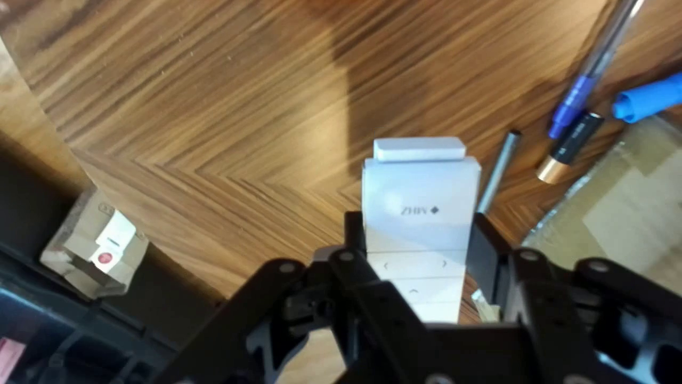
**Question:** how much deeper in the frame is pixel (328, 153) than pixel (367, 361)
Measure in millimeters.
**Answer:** My estimate is 157 millimeters.

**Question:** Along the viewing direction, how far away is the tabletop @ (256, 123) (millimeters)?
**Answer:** Somewhere near 228 millimeters.

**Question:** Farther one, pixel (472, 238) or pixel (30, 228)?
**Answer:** That would be pixel (30, 228).

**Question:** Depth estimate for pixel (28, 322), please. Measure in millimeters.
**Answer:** 1145 millimeters.

